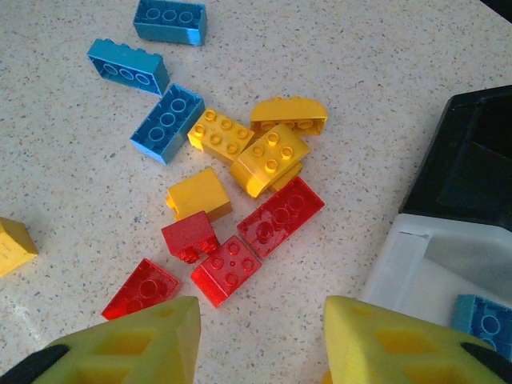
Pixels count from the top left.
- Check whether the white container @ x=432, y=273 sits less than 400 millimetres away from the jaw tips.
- yep
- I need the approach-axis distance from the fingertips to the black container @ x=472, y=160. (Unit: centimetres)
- 20 centimetres
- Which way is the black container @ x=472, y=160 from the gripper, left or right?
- right
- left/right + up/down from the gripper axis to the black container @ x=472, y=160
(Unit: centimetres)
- right 19 centimetres, then down 2 centimetres
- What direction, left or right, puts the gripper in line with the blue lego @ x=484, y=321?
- right
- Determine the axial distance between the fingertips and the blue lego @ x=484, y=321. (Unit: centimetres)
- 9 centimetres
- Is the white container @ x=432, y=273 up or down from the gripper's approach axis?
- down
